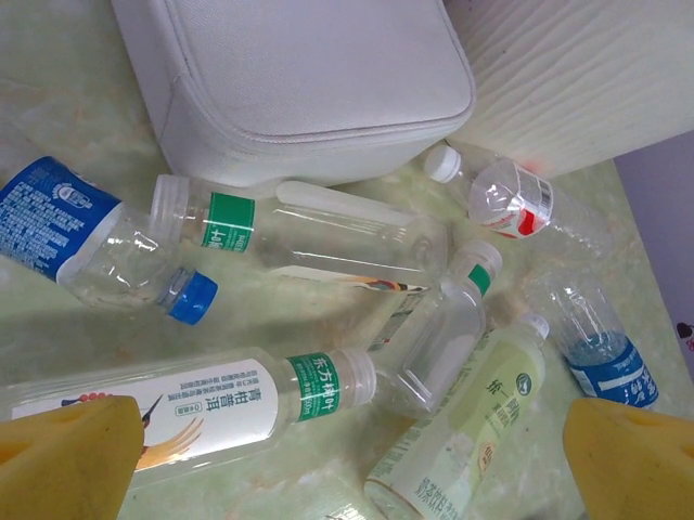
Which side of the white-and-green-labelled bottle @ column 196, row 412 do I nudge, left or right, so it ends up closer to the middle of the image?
Left.

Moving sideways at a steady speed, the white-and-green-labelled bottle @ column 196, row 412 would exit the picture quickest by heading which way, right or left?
Left.

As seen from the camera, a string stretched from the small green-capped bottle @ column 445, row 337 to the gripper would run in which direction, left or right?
Left.

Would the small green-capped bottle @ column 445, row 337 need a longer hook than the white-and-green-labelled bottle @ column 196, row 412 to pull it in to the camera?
Yes.

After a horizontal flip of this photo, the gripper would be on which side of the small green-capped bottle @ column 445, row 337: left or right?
Right.

